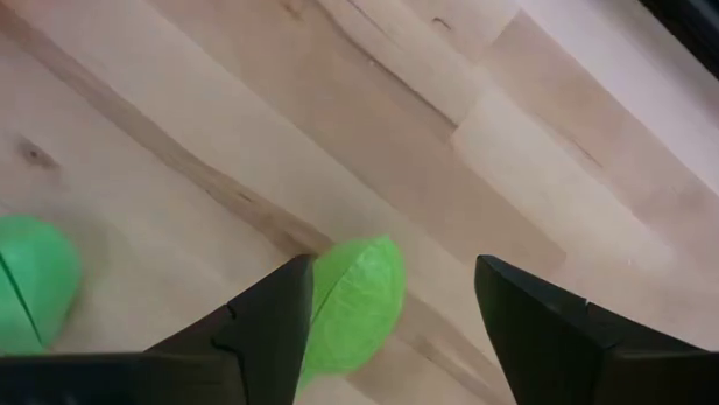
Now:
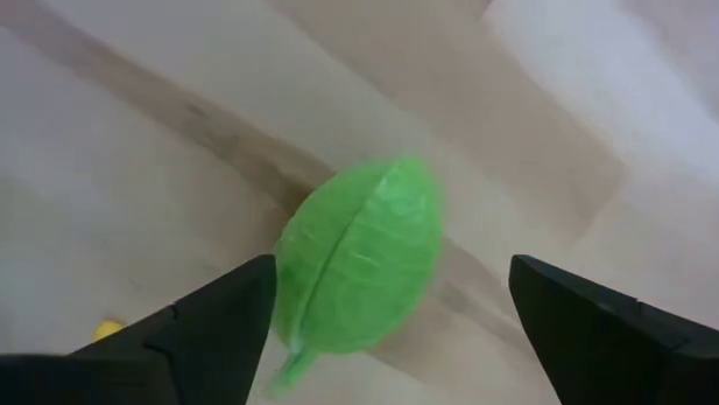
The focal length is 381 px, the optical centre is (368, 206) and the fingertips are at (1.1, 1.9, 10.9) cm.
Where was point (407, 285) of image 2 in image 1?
[375, 326]
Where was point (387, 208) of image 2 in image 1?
[362, 273]
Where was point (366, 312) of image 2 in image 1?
[346, 341]
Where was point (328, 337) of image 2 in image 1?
[319, 357]
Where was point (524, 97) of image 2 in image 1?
[481, 196]
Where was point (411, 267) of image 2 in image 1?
[377, 314]
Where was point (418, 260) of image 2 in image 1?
[382, 309]
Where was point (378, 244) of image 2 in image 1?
[355, 295]
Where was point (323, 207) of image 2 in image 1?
[322, 269]
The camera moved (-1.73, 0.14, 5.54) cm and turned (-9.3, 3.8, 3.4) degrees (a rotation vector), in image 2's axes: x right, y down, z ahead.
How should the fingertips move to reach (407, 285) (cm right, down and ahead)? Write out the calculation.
In image 1: (375, 326)
Lens distortion: small
Corrected for the turn = (375, 326) rotated by (9.3, -3.8, -3.4) degrees = (355, 261)
Disparity in x = 355 - 407 = -52 px
Pixels from centre = 355 - 368 = -13 px
Depth = (focal length * move right - pixels from centre * move ahead) / disparity = (381 * (-1.73) - (-13) * 5.54) / (-52) = (-659.13 - (-72.02)) / (-52) = -587.11 / (-52) = 11.3 cm
Right of the camera = (x - centre x) * depth / focal length = (407 - 368) * 11.3 / 381 = 1.2 cm
Down from the camera = (y - centre y) * depth / focal length = (285 - 206) * 11.3 / 381 = 2.3 cm
Offset = (right, down, depth) - fingertips = (1.2, 2.3, 11.3) - (1.1, 1.9, 10.9) = (0.1, 0.4, 0.4) cm
Between the fingers? yes
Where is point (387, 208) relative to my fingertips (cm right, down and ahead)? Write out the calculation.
In image 1: (362, 273)
Lens distortion: small
Corrected for the turn = (362, 273) rotated by (9.3, -3.8, -3.4) degrees = (339, 212)
Disparity in x = 339 - 387 = -48 px
Pixels from centre = 339 - 368 = -29 px
Depth = (focal length * move right - pixels from centre * move ahead) / disparity = (381 * (-1.73) - (-29) * 5.54) / (-48) = (-659.13 - (-160.66)) / (-48) = -498.47 / (-48) = 10.4 cm
Right of the camera = (x - centre x) * depth / focal length = (387 - 368) * 10.4 / 381 = 0.5 cm
Down from the camera = (y - centre y) * depth / focal length = (208 - 206) * 10.4 / 381 = 0.1 cm
Offset = (right, down, depth) - fingertips = (0.5, 0.1, 10.4) - (1.1, 1.9, 10.9) = (-0.6, -1.8, -0.5) cm
Between the fingers? no
